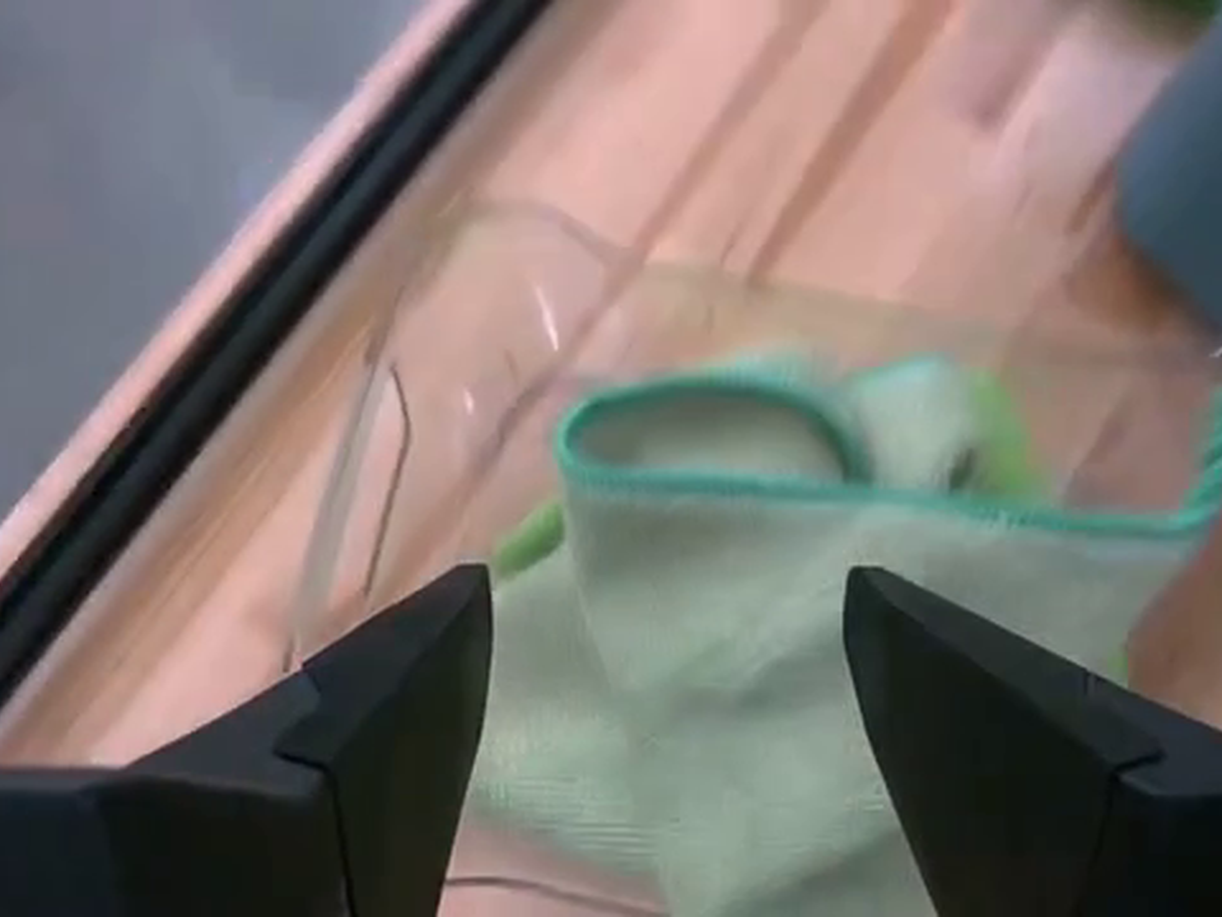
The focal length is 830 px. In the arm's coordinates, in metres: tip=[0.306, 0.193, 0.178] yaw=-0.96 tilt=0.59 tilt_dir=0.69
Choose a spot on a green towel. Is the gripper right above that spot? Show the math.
Green towel: at (675, 752)
Where the gripper would land: (669, 633)
Gap right in the image ≈ 0.001 m
Gap up in the image ≈ -0.029 m
Image right, in the arm's axes = (cos(yaw), sin(yaw)) = (cos(-0.96), sin(-0.96)) = (0.574, -0.819)
Image up, in the arm's axes = (-sin(yaw), cos(yaw)) = (0.819, 0.574)
Move = gap right * image right + gap up * image up = 0.001 * (0.574, -0.819) + (-0.029) * (0.819, 0.574) = (-0.023, -0.017) m
Target = tip + move = (0.306, 0.193) + (-0.023, -0.017) = (0.283, 0.176) m
Distance to move = sqrt((-0.023)^2 + (-0.017)^2) = 0.029 m
Lined up (within 0.02 m)? 0.029 >= 0.02, so no
